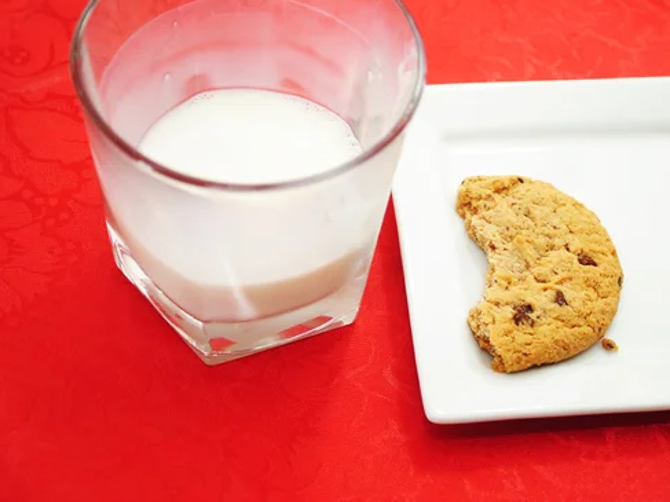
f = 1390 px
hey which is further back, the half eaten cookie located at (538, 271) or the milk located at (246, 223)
the half eaten cookie
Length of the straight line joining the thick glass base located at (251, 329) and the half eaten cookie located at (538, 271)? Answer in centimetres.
8.9 cm
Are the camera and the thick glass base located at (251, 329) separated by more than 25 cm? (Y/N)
Y
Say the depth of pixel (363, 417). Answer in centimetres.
40.5 cm
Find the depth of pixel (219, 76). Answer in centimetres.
41.3 cm
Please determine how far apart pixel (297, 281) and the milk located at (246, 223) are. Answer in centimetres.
3.3 cm
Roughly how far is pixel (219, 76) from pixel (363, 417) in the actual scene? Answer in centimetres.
10.9 cm
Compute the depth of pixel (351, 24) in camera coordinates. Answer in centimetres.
39.6 cm
